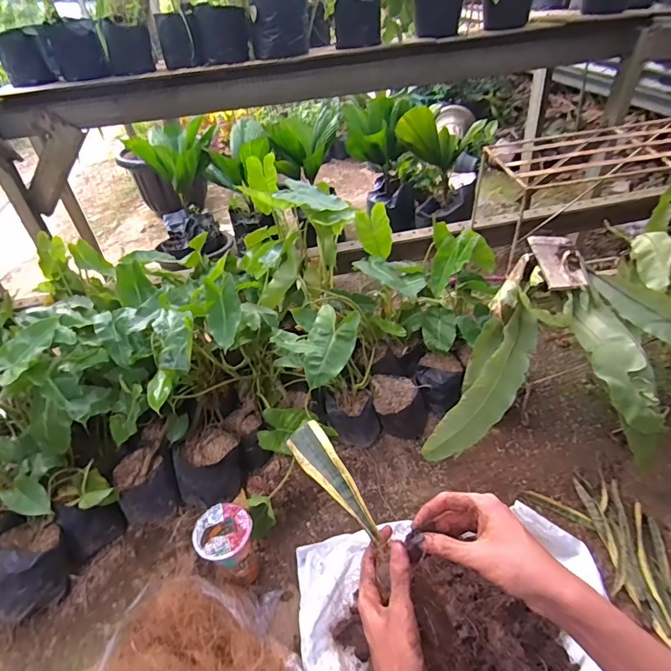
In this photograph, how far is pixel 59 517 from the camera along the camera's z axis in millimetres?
833

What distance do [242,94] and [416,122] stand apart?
0.804 meters

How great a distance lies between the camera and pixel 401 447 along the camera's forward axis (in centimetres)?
98.1

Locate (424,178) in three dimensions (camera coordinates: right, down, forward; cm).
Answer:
(43.5, -76.4, 216.1)

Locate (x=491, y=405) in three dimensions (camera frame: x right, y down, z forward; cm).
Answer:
(26.5, 11.9, 75.4)

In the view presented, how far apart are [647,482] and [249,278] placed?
0.902 meters

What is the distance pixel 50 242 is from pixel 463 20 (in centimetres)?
125.4

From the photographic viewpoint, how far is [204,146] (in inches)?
73.41

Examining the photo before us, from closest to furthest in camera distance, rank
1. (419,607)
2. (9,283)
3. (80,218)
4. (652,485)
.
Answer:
(419,607) → (652,485) → (80,218) → (9,283)

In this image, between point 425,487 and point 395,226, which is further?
point 395,226

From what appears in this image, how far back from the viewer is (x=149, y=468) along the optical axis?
871mm

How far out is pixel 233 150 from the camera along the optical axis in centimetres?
196.3

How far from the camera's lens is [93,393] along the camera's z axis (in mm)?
836

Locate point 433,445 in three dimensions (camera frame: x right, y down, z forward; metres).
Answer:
(0.174, 0.194, 0.785)

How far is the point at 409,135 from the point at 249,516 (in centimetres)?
164.7

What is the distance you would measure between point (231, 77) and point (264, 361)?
0.855 meters

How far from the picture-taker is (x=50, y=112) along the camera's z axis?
3.768 ft

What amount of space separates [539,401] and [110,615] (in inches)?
37.96

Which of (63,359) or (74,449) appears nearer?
(63,359)

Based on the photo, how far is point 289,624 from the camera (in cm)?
74.9

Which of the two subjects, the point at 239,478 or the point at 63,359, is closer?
the point at 63,359

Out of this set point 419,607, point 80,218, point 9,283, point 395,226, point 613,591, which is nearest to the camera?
point 419,607

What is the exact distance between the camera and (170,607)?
630mm
